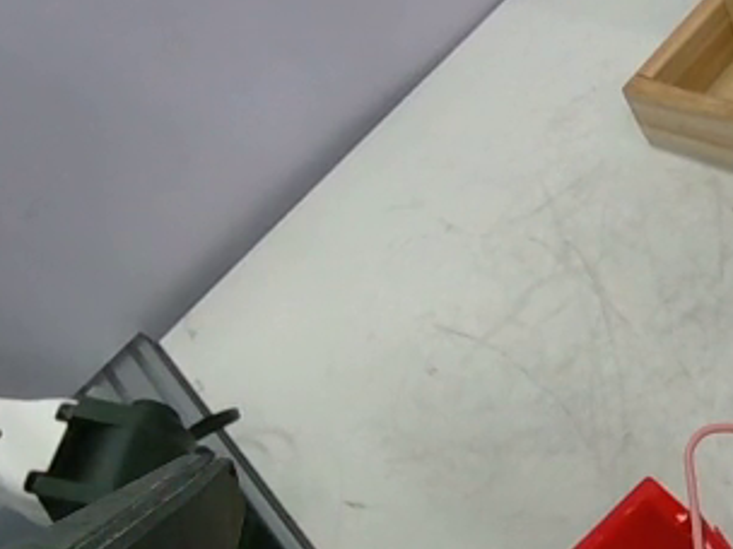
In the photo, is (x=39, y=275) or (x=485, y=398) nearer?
(x=485, y=398)

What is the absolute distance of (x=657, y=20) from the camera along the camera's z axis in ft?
2.475

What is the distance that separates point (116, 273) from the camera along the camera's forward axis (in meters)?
0.846

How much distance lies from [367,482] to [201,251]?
332mm

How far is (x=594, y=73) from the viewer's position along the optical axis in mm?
759

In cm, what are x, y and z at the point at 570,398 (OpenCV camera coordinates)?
(12.5, 7.6, 57.0)

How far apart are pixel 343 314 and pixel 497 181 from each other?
158mm

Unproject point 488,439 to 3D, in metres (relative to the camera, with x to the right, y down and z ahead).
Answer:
(0.077, 0.104, 0.587)

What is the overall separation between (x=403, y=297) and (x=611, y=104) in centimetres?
21.8

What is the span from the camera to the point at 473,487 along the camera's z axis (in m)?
0.570

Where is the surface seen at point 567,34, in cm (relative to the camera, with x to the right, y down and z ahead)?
(17.3, -20.5, 81.2)

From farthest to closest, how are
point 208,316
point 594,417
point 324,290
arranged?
point 208,316
point 324,290
point 594,417

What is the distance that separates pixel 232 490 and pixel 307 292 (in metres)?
0.638

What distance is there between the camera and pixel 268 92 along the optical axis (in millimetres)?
847

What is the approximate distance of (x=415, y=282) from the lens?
720 mm

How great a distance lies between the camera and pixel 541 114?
764mm

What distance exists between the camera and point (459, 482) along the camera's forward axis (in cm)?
57.9

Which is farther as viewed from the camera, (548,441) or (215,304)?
(215,304)

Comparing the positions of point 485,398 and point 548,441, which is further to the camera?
point 485,398

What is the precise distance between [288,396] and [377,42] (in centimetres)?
34.3

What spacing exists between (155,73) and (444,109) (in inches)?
9.48

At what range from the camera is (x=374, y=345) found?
2.309 ft

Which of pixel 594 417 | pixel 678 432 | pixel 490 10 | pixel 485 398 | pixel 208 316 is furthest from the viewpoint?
pixel 490 10
